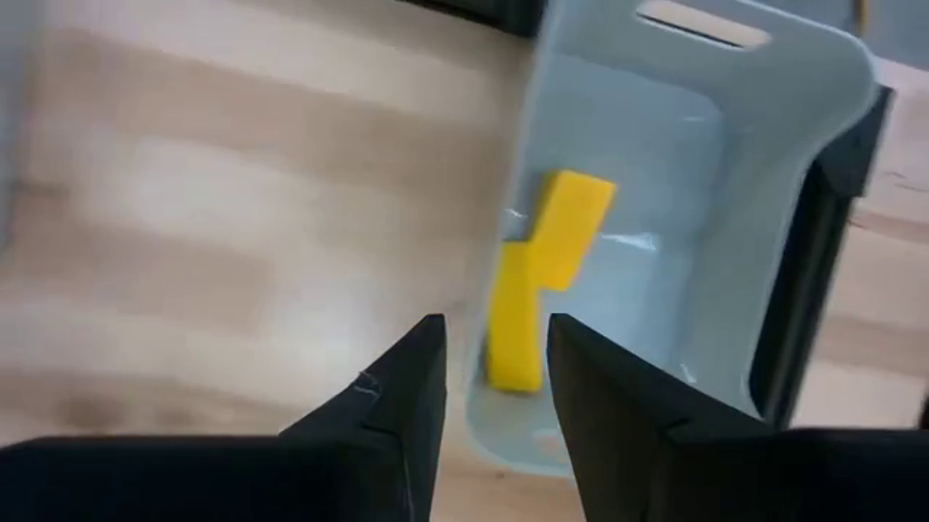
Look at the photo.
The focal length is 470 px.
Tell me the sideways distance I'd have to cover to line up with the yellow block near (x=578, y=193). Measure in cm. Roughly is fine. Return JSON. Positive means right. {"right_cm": 5}
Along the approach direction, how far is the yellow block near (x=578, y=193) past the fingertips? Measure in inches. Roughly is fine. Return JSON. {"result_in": 5}
